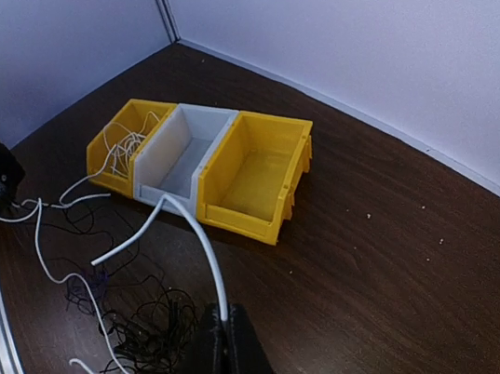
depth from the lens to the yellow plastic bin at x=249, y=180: 20 in
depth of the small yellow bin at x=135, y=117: 24 in
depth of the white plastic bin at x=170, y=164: 22 in
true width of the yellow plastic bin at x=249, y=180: 5 in
